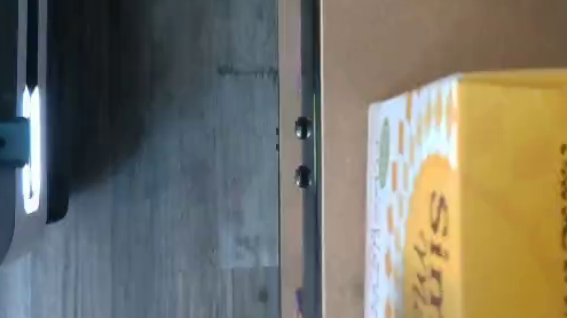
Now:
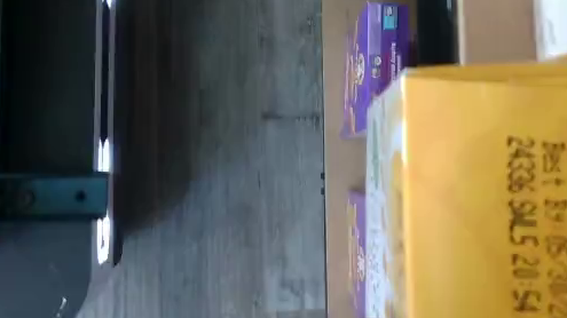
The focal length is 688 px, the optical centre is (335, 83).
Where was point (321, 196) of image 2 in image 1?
[276, 151]
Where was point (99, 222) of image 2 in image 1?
[24, 171]
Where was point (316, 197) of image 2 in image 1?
[272, 153]
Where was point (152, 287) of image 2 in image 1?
[104, 243]
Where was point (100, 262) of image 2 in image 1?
[27, 212]
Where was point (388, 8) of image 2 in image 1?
out of view
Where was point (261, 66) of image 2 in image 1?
[217, 19]
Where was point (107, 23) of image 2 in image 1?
out of view
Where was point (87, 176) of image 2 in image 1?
[6, 122]
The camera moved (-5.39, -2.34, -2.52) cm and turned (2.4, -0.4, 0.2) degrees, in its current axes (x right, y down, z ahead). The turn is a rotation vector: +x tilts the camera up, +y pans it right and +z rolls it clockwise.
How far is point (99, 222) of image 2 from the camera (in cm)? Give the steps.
Match in image 1: (24, 171)
Lens distortion: small
With the camera's turn undone = (24, 171) rotated by (-2.4, 0.4, -0.2) degrees = (28, 201)
Disparity in x = 28 - 99 = -71 px
Pixels from centre = 28 - 335 = -307 px
Depth = (focal length * move right - pixels from centre * move ahead) / disparity = (688 * (-5.39) - (-307) * (-2.52)) / (-71) = (-3708.32 - 773.64) / (-71) = -4481.96 / (-71) = 63.1 cm
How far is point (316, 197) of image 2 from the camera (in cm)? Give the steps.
Match in image 1: (272, 153)
Lens distortion: small
With the camera's turn undone = (272, 153) rotated by (-2.4, 0.4, -0.2) degrees = (277, 182)
Disparity in x = 277 - 316 = -39 px
Pixels from centre = 277 - 335 = -58 px
Depth = (focal length * move right - pixels from centre * move ahead) / disparity = (688 * (-5.39) - (-58) * (-2.52)) / (-39) = (-3708.32 - 146.16) / (-39) = -3854.48 / (-39) = 98.8 cm
